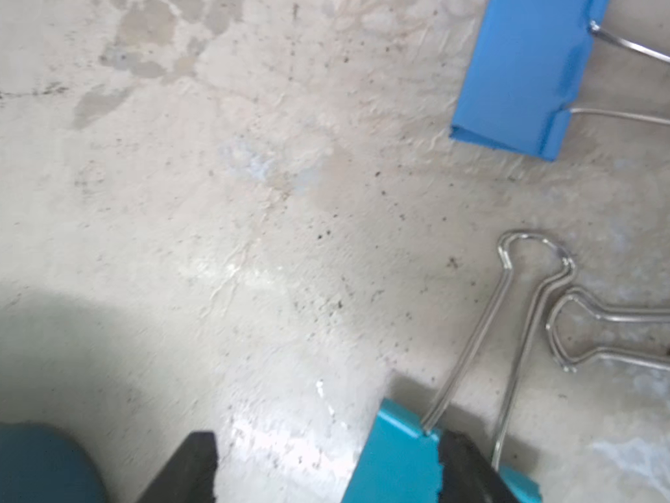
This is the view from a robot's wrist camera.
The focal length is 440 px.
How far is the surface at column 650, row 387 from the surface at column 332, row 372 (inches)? 3.8 in
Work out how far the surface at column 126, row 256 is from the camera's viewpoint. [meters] 0.182 m
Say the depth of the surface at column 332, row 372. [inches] 6.2 in
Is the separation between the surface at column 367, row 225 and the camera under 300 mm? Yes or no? yes
